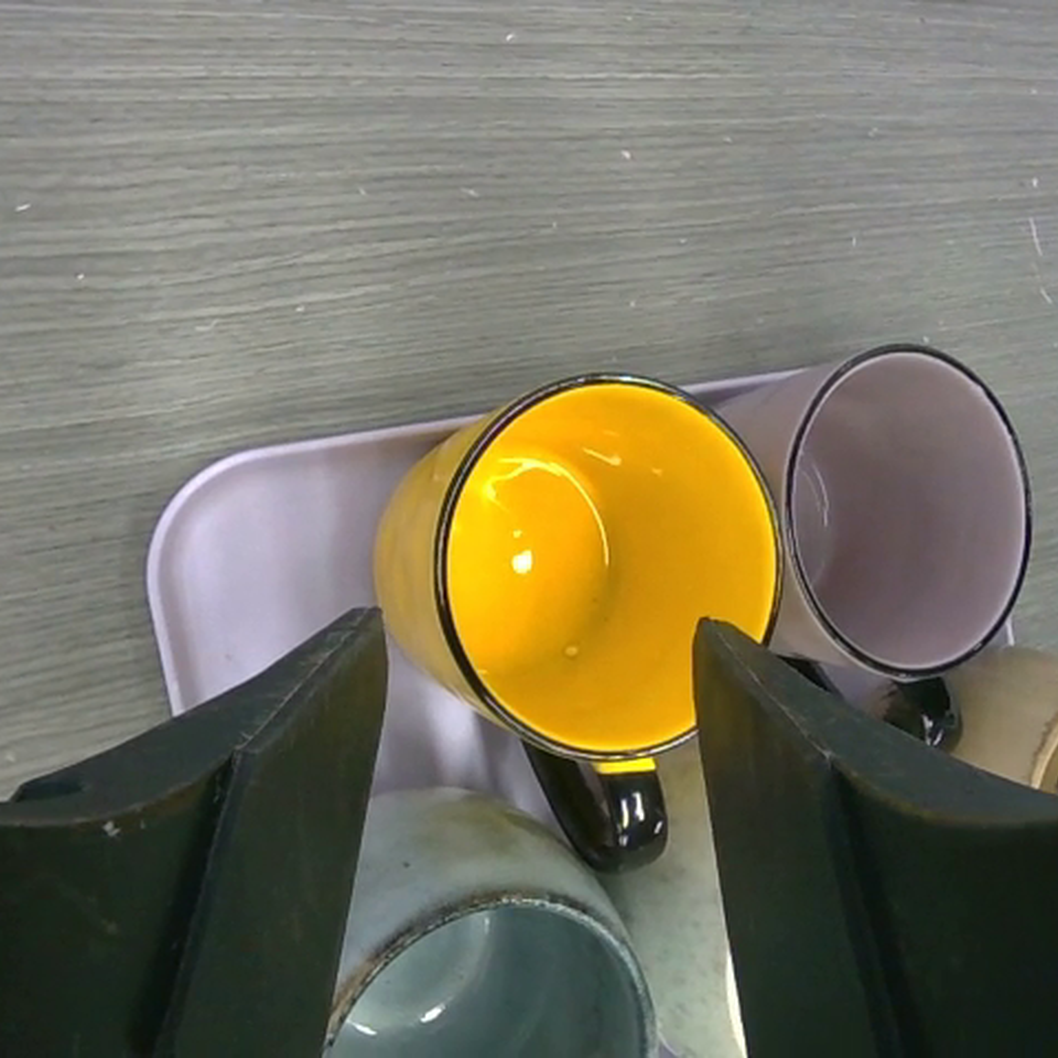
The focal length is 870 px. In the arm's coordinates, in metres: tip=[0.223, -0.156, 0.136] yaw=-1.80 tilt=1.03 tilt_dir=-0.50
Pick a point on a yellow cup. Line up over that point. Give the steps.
Yellow cup: at (560, 545)
Spot straight below the gripper: (475, 627)
Offset right in the image ≈ 0.055 m
Offset up in the image ≈ 0.024 m
Image right, in the arm's axes = (cos(yaw), sin(yaw)) = (cos(-1.80), sin(-1.80)) = (-0.227, -0.974)
Image up, in the arm's axes = (-sin(yaw), cos(yaw)) = (0.974, -0.227)
Move = offset right * image right + offset up * image up = 0.055 * (-0.227, -0.974) + 0.024 * (0.974, -0.227) = (0.011, -0.059) m
Goal = tip + move = (0.223, -0.156) + (0.011, -0.059) = (0.234, -0.215) m
Distance to move = sqrt(0.011^2 + (-0.059)^2) = 0.060 m
Lined up before moving (within 0.02 m)? 0.060 >= 0.02, so no
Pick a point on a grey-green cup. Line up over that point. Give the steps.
Grey-green cup: at (488, 946)
Spot straight below the gripper: (475, 627)
Offset right in the image ≈ 0.028 m
Offset up in the image ≈ -0.091 m
Image right, in the arm's axes = (cos(yaw), sin(yaw)) = (cos(-1.80), sin(-1.80)) = (-0.227, -0.974)
Image up, in the arm's axes = (-sin(yaw), cos(yaw)) = (0.974, -0.227)
Move = offset right * image right + offset up * image up = 0.028 * (-0.227, -0.974) + (-0.091) * (0.974, -0.227) = (-0.095, -0.007) m
Goal = tip + move = (0.223, -0.156) + (-0.095, -0.007) = (0.128, -0.163) m
Distance to move = sqrt((-0.095)^2 + (-0.007)^2) = 0.095 m
Lined up before moving (within 0.02 m)? 0.095 >= 0.02, so no
